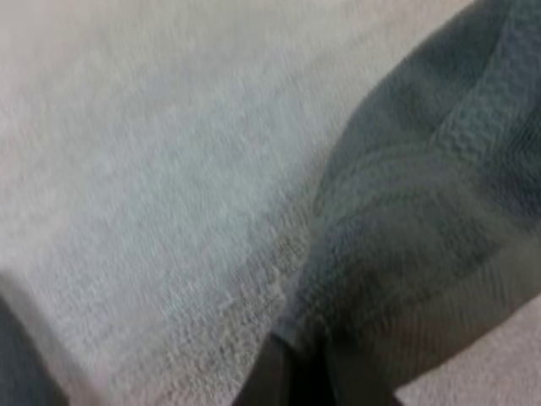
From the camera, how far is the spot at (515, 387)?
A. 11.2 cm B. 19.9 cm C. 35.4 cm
C
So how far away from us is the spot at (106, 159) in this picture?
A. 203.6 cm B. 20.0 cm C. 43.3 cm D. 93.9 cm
C
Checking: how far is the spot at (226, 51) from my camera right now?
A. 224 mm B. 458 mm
B
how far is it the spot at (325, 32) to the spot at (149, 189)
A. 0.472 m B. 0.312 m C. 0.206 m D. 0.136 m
C
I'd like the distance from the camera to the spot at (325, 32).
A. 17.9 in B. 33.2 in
A
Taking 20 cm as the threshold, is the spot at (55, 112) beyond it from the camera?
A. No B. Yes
B
